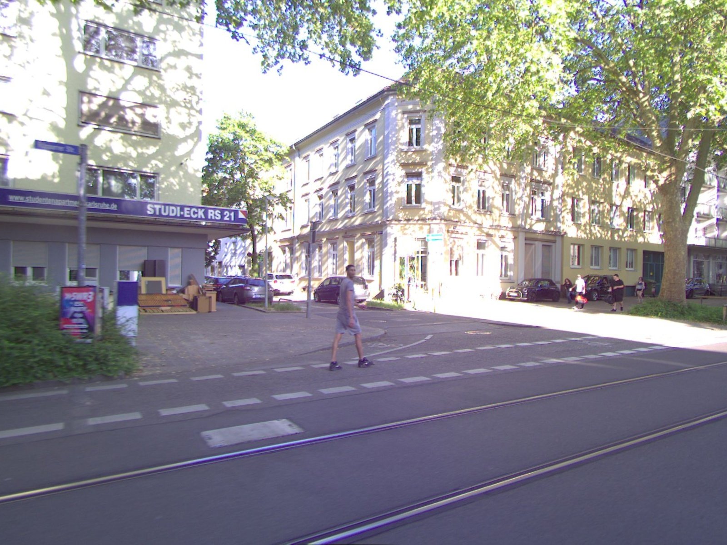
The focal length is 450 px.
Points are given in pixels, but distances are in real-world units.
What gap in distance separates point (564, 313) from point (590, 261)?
19.4m

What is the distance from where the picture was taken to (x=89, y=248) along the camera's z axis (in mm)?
17401

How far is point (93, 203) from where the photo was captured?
16253mm

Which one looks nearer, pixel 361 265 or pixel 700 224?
pixel 361 265

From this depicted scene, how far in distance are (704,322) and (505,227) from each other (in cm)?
1436

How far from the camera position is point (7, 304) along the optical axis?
6807 mm

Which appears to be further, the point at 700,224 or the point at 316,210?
the point at 700,224

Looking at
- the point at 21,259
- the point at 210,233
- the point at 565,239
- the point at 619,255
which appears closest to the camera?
the point at 21,259

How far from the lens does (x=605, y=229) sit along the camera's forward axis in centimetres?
3733

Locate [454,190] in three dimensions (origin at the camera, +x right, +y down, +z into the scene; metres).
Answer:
(5.78, -4.99, 28.71)

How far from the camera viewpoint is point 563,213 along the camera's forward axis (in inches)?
1347

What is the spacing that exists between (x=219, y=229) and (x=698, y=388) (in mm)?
16633

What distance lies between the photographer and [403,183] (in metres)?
28.0

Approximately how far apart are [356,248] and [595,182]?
20.5m

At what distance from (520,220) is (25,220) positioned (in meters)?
28.0

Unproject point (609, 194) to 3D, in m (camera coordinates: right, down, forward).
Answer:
(20.28, -6.16, 37.68)

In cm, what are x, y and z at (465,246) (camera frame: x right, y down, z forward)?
(649, -157, 2891)

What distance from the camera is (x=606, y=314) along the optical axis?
65.0 ft

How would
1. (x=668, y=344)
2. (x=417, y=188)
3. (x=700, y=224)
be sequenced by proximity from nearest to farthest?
(x=668, y=344) < (x=417, y=188) < (x=700, y=224)

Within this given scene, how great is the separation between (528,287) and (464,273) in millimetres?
3977

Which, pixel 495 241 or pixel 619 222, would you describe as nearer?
pixel 495 241

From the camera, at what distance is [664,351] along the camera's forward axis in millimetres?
9935

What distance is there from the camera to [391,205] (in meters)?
28.0
